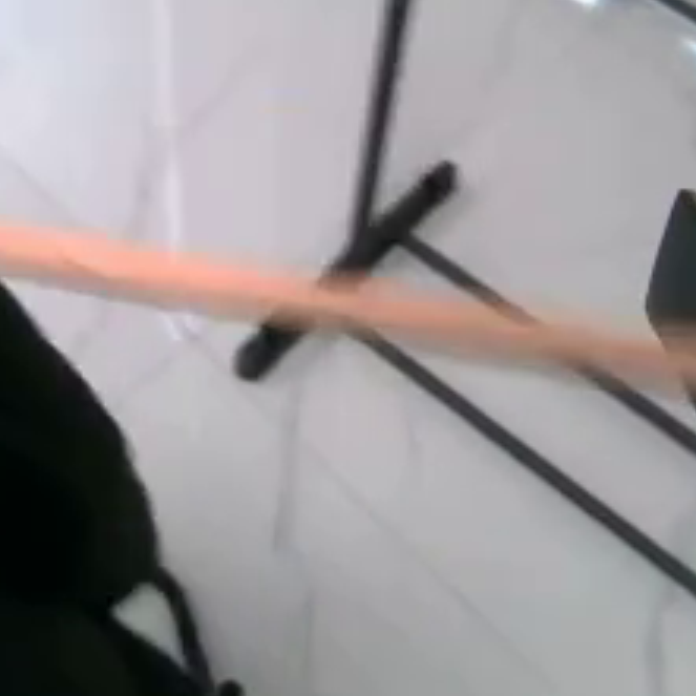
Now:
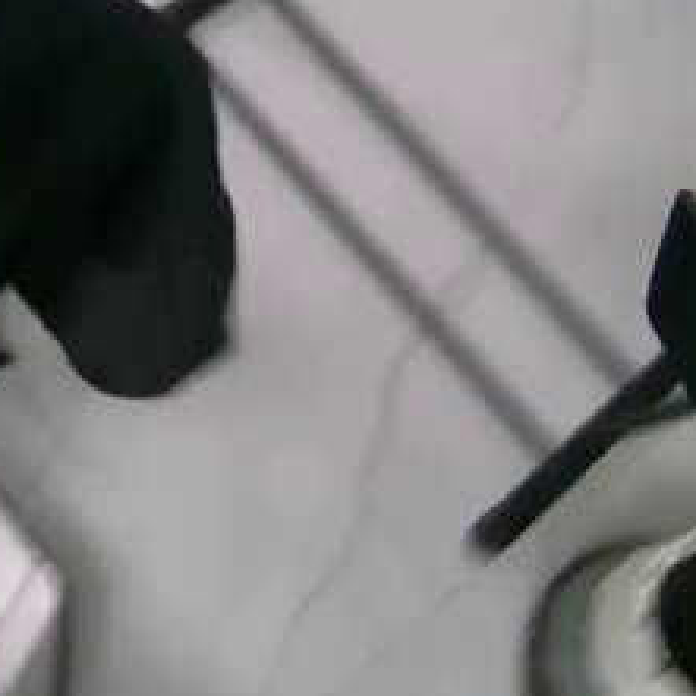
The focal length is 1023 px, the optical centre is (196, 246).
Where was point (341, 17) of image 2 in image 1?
[481, 261]
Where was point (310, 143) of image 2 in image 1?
[494, 394]
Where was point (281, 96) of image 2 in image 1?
[457, 349]
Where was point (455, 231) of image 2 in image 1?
[675, 463]
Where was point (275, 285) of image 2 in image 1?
[495, 555]
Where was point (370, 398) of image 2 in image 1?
[634, 672]
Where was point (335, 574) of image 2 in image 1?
out of view
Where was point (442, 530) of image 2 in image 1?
out of view
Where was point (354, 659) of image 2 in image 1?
out of view
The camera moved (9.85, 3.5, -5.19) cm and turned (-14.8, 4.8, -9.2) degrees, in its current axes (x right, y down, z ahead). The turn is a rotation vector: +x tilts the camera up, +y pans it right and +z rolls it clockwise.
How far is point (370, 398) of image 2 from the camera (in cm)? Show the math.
In image 1: (634, 672)
Lens distortion: too large to triangulate
Depth by eye ≈ 118.0 cm
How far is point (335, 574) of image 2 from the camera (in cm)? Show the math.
In image 1: out of view, so can't triangulate
Depth by eye ≈ 111.3 cm
